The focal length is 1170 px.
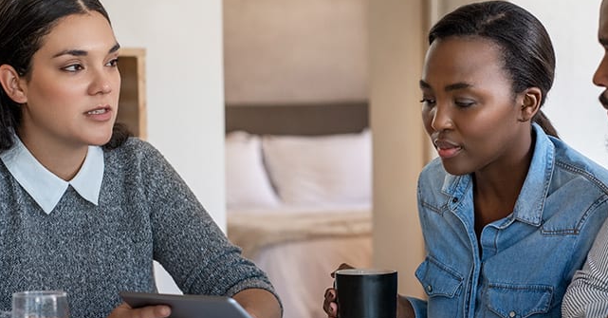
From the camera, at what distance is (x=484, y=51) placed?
189 centimetres

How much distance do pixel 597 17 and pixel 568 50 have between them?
0.12m

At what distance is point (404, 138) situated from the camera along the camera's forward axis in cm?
388

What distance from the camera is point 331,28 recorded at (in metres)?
6.57

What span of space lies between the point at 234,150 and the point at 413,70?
2.35 metres

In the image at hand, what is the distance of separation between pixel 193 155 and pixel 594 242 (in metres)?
1.94

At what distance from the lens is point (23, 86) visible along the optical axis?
189 cm

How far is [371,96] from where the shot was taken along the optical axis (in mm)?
4045

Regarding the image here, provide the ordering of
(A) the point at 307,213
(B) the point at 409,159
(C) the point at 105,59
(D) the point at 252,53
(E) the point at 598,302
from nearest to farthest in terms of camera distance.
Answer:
(E) the point at 598,302 < (C) the point at 105,59 < (B) the point at 409,159 < (A) the point at 307,213 < (D) the point at 252,53

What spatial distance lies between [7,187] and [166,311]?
52 cm

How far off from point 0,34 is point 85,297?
1.43ft

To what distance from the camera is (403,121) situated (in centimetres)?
387

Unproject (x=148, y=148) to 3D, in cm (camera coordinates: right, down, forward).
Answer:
(-26, -2, 202)

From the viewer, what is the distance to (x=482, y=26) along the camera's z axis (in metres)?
1.92

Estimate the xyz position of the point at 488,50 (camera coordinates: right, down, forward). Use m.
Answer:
(0.30, -0.18, 1.89)

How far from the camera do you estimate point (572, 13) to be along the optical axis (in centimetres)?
332

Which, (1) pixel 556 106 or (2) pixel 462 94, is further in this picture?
(1) pixel 556 106

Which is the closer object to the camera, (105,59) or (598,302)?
(598,302)

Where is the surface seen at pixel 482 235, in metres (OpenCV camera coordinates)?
(0.28, 0.12, 1.85)

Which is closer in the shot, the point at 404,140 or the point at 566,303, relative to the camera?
the point at 566,303

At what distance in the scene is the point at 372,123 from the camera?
4.06m

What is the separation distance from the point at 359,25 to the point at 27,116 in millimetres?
4816

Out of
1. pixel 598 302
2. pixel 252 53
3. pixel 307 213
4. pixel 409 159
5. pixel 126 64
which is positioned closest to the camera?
pixel 598 302
